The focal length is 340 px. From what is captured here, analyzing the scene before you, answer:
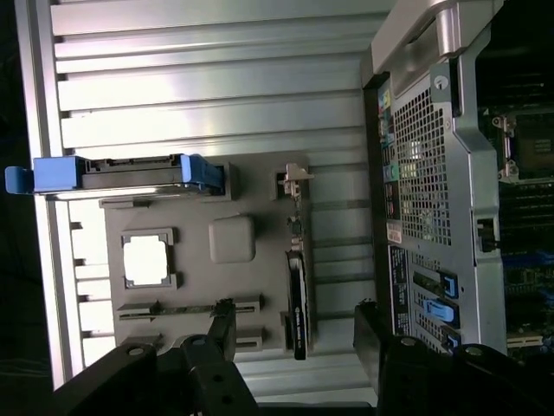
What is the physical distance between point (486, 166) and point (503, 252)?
0.203 m

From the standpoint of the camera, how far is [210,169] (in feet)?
0.858

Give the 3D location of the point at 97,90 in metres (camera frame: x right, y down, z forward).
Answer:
(-0.194, -0.132, 0.367)

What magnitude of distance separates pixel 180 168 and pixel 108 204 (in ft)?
0.493

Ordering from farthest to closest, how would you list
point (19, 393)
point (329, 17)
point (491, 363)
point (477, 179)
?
1. point (19, 393)
2. point (329, 17)
3. point (477, 179)
4. point (491, 363)

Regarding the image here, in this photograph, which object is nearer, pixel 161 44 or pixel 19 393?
pixel 161 44

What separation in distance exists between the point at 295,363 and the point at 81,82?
385mm

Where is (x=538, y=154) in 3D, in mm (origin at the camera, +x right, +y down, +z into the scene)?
(271, -59, 347)

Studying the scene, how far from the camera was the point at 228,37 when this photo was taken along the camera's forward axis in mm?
362

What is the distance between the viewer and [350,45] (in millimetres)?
360

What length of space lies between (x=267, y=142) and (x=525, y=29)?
25.4cm

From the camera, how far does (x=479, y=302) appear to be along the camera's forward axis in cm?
20.1

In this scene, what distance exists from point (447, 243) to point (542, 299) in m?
0.214

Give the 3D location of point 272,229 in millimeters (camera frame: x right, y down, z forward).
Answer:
(-4, 18, 365)

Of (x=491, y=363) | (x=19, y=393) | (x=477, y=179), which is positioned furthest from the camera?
(x=19, y=393)

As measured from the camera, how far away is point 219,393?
7.8 centimetres

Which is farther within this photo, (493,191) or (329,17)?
(329,17)

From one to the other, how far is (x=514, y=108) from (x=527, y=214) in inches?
4.32

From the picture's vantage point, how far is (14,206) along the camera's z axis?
123.1cm

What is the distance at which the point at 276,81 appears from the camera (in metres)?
0.363

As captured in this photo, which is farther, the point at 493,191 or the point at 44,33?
the point at 44,33

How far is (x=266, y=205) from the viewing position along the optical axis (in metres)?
0.364

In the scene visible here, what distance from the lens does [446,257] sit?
9.26 inches
